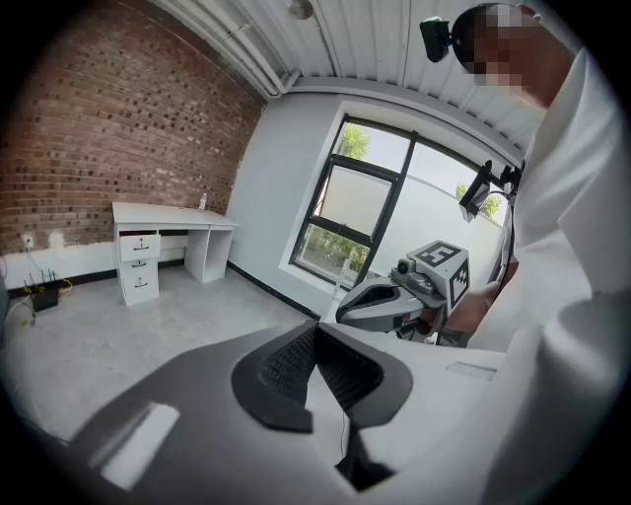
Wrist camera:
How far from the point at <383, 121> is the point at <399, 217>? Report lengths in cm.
Approximately 132.3 cm.
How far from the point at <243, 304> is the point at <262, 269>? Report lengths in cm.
Approximately 54.2 cm.
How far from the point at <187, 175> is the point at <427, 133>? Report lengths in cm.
Approximately 292.8 cm.
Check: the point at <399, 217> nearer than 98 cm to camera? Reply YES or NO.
NO.
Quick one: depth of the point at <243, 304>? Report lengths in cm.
Approximately 149.2 cm.
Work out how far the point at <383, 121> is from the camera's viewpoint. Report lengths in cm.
Approximately 150.8 cm.
